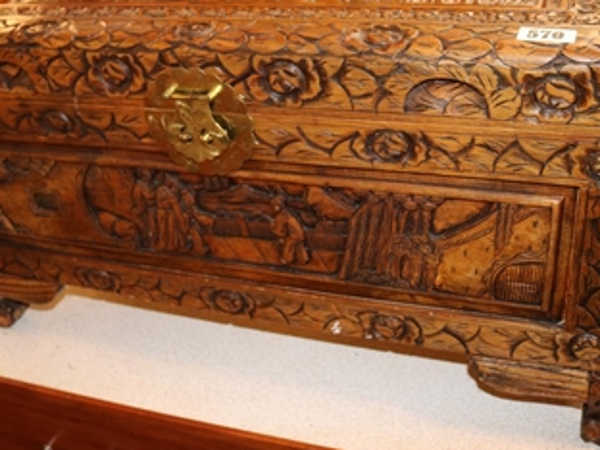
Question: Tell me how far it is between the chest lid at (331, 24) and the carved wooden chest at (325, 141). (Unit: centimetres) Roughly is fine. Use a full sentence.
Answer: Measured point to point, the chest lid at (331, 24) and the carved wooden chest at (325, 141) are 10 centimetres apart.

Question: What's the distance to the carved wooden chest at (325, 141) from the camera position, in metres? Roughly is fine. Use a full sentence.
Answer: The depth of the carved wooden chest at (325, 141) is 0.97 metres.

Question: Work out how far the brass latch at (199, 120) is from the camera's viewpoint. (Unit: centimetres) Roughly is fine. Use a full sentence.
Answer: Relative to the camera, the brass latch at (199, 120) sits at a depth of 99 centimetres.

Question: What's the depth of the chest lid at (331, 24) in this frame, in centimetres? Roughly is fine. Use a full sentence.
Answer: The range from the camera to the chest lid at (331, 24) is 96 centimetres.

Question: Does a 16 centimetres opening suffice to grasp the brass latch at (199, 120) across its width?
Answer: Yes.

